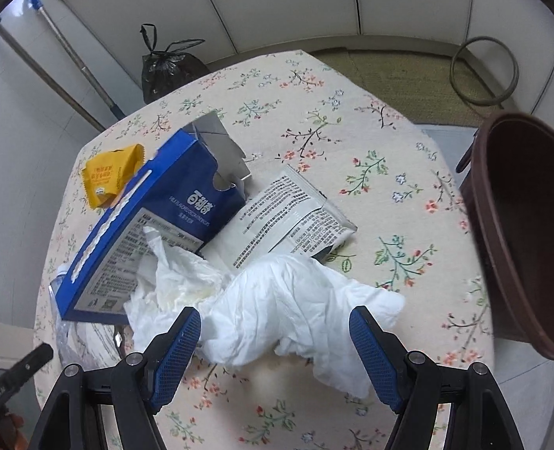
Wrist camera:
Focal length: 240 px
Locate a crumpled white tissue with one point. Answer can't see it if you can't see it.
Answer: (294, 304)
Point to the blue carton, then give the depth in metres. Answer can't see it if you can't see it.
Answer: (149, 222), 0.13 metres
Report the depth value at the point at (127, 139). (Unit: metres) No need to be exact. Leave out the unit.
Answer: 0.30
